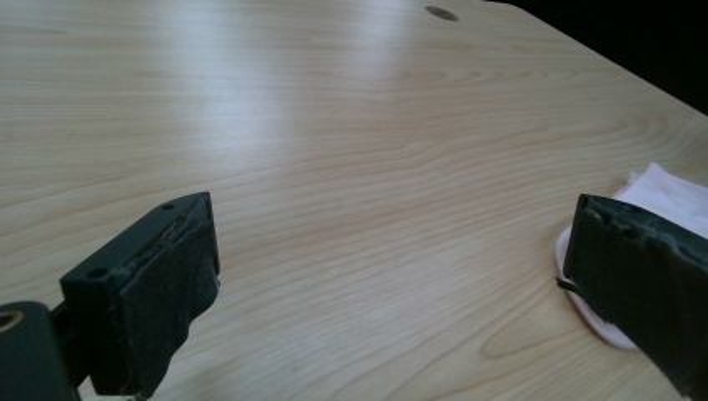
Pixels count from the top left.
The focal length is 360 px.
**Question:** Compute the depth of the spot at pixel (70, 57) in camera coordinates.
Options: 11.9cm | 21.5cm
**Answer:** 21.5cm

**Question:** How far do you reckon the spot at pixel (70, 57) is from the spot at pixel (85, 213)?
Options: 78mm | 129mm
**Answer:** 129mm

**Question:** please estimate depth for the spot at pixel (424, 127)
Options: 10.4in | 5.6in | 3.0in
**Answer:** 10.4in

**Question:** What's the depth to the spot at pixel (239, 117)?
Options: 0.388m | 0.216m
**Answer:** 0.216m

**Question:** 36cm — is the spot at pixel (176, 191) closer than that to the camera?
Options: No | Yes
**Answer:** Yes

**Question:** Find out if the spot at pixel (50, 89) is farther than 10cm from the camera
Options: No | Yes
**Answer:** Yes

